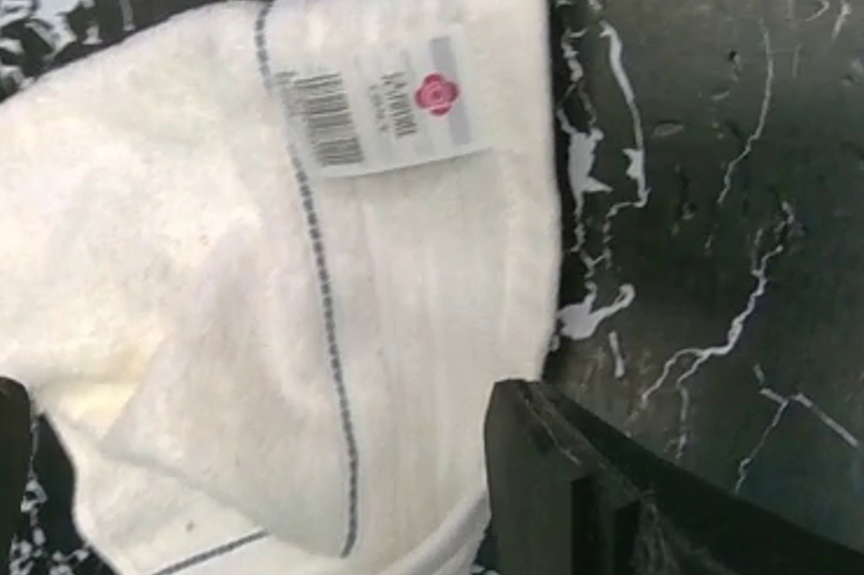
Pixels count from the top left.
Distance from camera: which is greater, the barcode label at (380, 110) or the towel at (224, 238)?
the towel
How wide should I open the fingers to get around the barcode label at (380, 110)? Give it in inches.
1.1 inches
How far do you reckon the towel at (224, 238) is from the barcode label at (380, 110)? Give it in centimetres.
6.1 centimetres
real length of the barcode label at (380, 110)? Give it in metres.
0.045 metres
